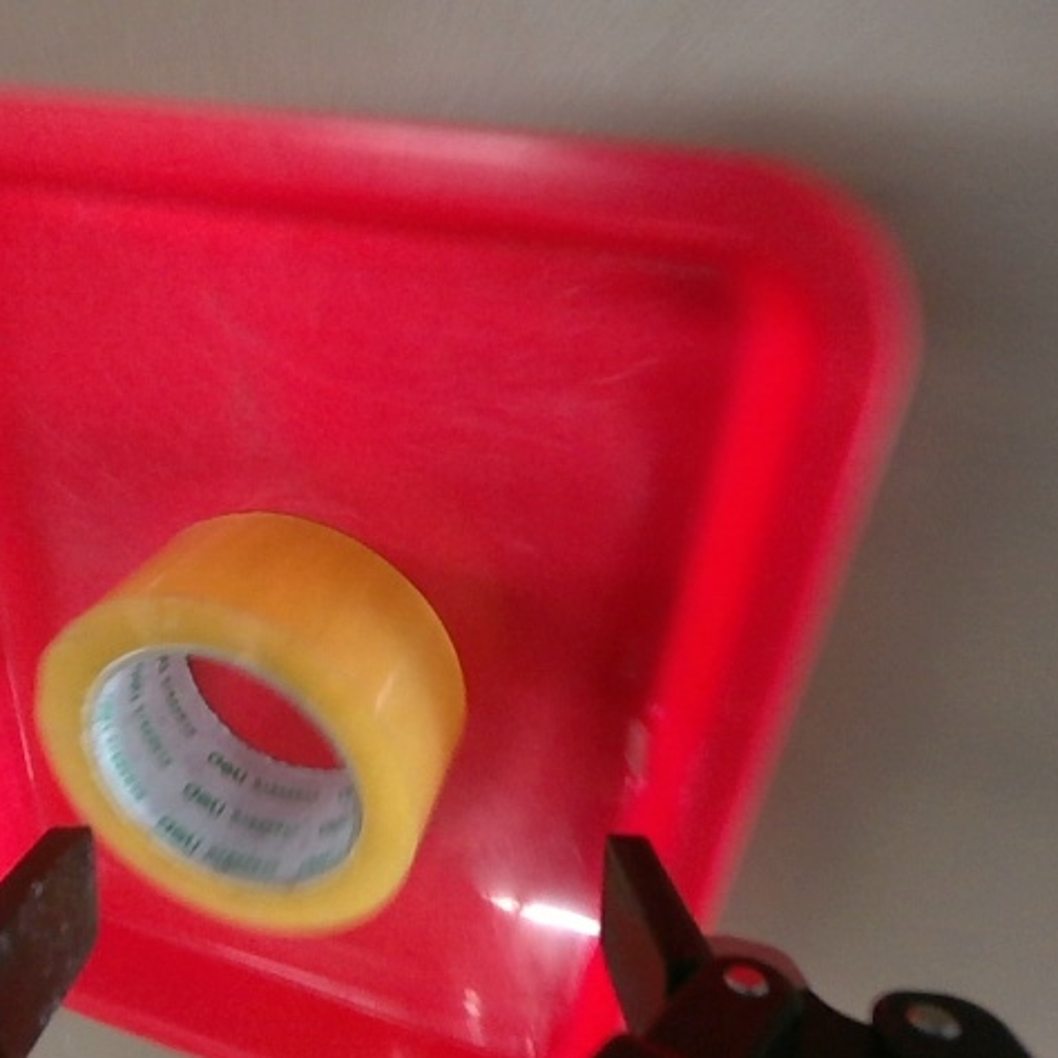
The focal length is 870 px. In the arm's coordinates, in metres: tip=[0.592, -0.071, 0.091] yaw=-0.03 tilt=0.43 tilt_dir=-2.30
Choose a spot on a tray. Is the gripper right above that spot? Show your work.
Tray: at (367, 293)
Where the gripper would land: (462, 619)
Offset right in the picture ≈ -0.025 m
Offset up in the picture ≈ 0.088 m
Picture right, in the arm's axes = (cos(yaw), sin(yaw)) = (cos(-0.03), sin(-0.03)) = (1.000, -0.030)
Picture up, in the arm's axes = (-sin(yaw), cos(yaw)) = (0.030, 1.000)
Move = offset right × picture right + offset up × picture up = -0.025 × (1.000, -0.030) + 0.088 × (0.030, 1.000) = (-0.022, 0.089) m
Target = tip + move = (0.592, -0.071) + (-0.022, 0.089) = (0.570, 0.018) m
Length of the move = √((-0.022)² + 0.089²) = 0.092 m
Lined up (within 0.02 m)? 0.092 ≥ 0.02, so no
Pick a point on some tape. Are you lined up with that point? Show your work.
Tape: at (255, 715)
Where the gripper would land: (462, 619)
Offset right in the picture ≈ -0.070 m
Offset up in the picture ≈ -0.050 m
Picture right, in the arm's axes = (cos(yaw), sin(yaw)) = (cos(-0.03), sin(-0.03)) = (1.000, -0.030)
Picture up, in the arm's axes = (-sin(yaw), cos(yaw)) = (0.030, 1.000)
Move = offset right × picture right + offset up × picture up = -0.070 × (1.000, -0.030) + (-0.050) × (0.030, 1.000) = (-0.072, -0.048) m
Target = tip + move = (0.592, -0.071) + (-0.072, -0.048) = (0.520, -0.119) m
Length of the move = √((-0.072)² + (-0.048)²) = 0.087 m
Lined up (within 0.02 m)? 0.087 ≥ 0.02, so no
